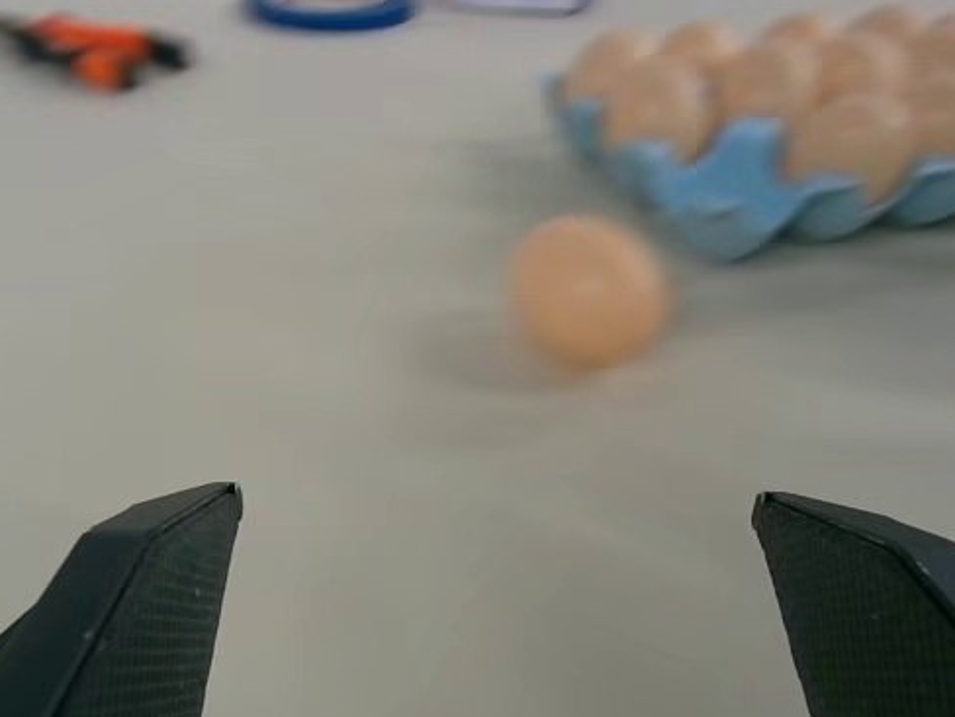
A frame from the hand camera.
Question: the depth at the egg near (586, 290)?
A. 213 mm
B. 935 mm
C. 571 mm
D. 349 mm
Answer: A

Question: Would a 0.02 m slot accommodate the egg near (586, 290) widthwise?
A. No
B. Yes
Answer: A

